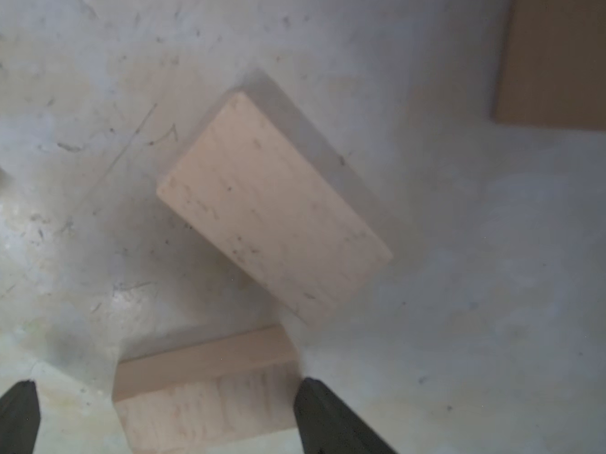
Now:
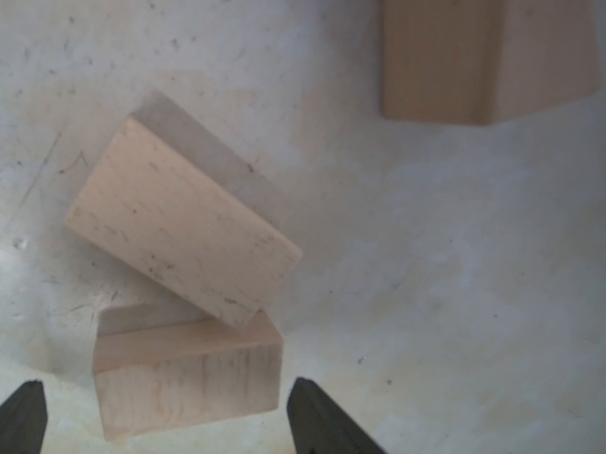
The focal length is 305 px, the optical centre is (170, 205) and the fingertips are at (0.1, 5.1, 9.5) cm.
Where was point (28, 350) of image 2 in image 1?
[90, 321]
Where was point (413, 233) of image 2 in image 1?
[501, 251]
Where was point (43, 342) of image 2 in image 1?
[105, 315]
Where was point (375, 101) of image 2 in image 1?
[488, 102]
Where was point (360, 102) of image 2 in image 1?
[470, 102]
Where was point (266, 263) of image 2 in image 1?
[352, 261]
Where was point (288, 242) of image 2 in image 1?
[379, 241]
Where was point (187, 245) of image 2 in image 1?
[276, 231]
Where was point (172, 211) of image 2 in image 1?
[267, 193]
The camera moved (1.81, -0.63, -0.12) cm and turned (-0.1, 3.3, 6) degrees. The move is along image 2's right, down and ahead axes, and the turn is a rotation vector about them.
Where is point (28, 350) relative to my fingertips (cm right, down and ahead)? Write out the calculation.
Same point in image 1: (90, 321)
Lens distortion: small
Without the rotation = (90, 321) rotated by (0.1, -3.3, -6) degrees = (84, 331)
Parallax in x = 84 - 28 = 56 px
Pixels from centre = 84 - 170 = -86 px
Depth = (focal length * move right - pixels from centre * move ahead) / parallax = (305 * 1.81 - (-86) * (-0.12)) / 56 = (552.05 - 10.32) / 56 = 541.73 / 56 = 9.7 cm
Right of the camera ~ -4.5 cm
Down from the camera ~ 4.3 cm
From the fingertips = (right, down, depth) - fingertips = (-4.5, 4.3, 9.7) - (0.1, 5.1, 9.5) = (-4.6, -0.8, 0.2) cm
If I closed now, would that point be between the fingertips? maybe
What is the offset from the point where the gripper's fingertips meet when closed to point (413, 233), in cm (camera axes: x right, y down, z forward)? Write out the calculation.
Same point in image 1: (501, 251)
Lens distortion: small
Without the rotation = (501, 251) rotated by (0.1, -3.3, -6) degrees = (468, 216)
Parallax in x = 468 - 413 = 55 px
Pixels from centre = 468 - 170 = 298 px
Depth = (focal length * move right - pixels from centre * move ahead) / parallax = (305 * 1.81 - 298 * (-0.12)) / 55 = (552.05 - (-35.76)) / 55 = 587.81 / 55 = 10.7 cm
Right of the camera = (x - centre x) * depth / focal length = (413 - 170) * 10.7 / 305 = 8.5 cm
Down from the camera = (y - centre y) * depth / focal length = (233 - 205) * 10.7 / 305 = 1.0 cm
From the fingertips = (right, down, depth) - fingertips = (8.5, 1.0, 10.7) - (0.1, 5.1, 9.5) = (8.4, -4.1, 1.2) cm
If I closed now, would that point be between the fingertips? no
